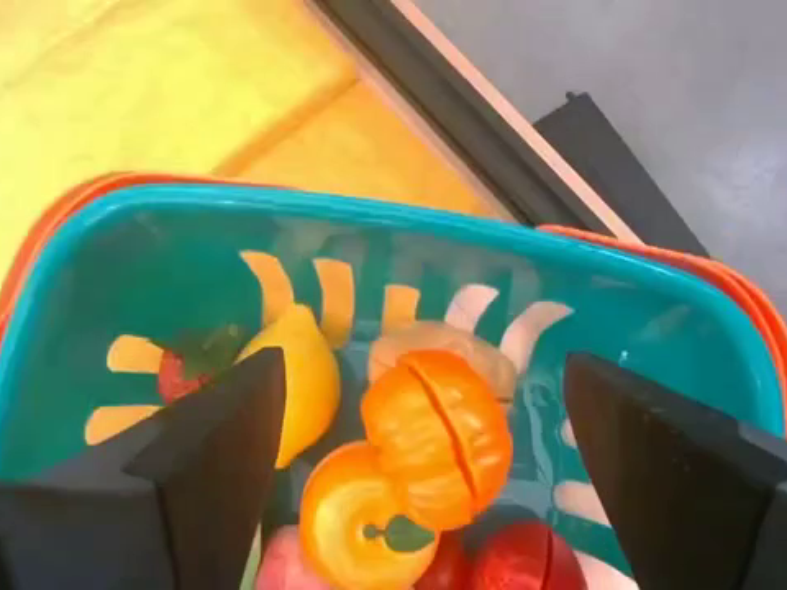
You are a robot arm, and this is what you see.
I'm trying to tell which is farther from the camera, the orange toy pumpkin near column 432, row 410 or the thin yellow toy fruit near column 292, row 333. the thin yellow toy fruit
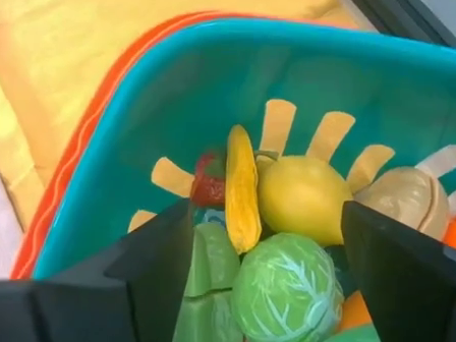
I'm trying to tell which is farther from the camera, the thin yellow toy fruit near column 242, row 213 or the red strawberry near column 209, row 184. the red strawberry
